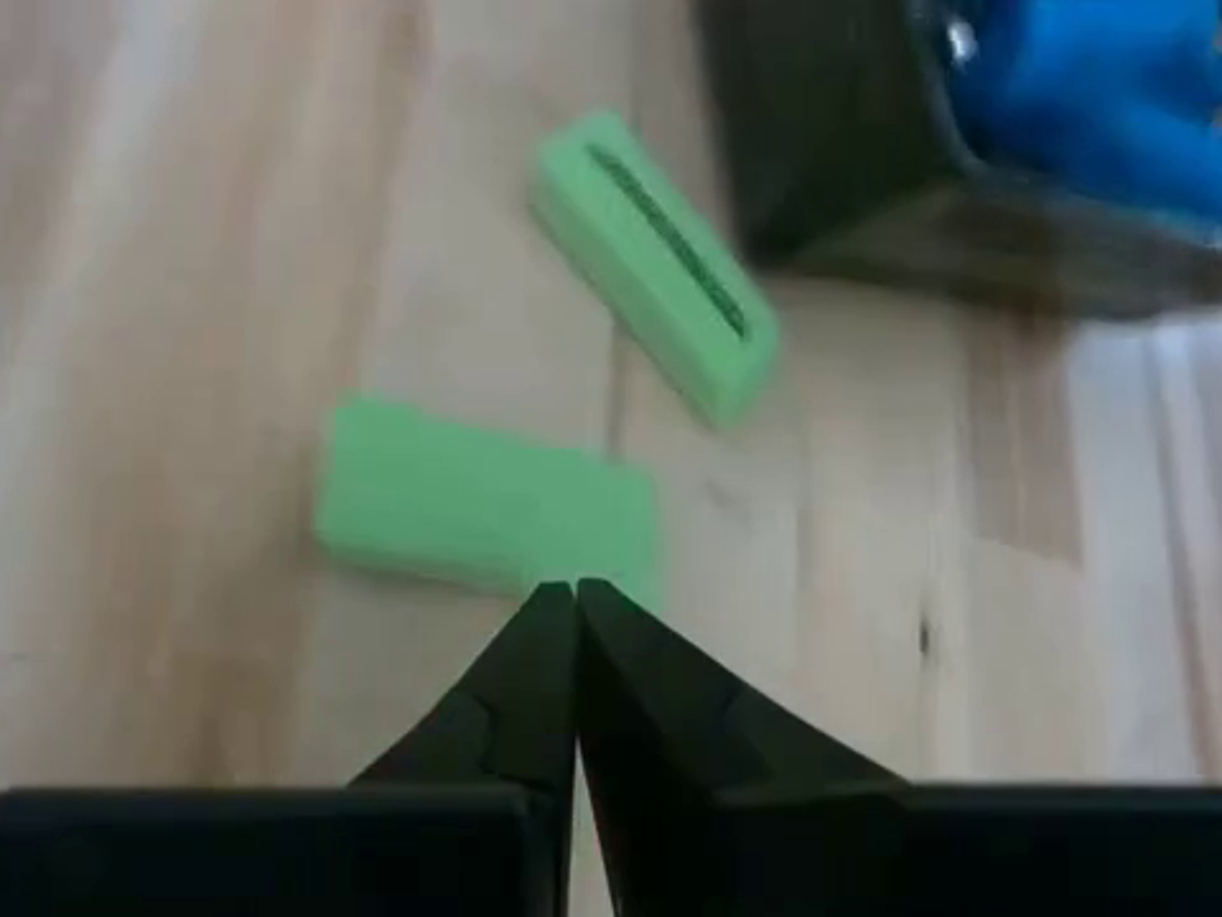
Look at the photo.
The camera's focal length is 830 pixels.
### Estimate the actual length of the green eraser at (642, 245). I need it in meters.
0.058 meters, roughly.

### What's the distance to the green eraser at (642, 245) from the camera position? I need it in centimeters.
14.3 centimeters from the camera.

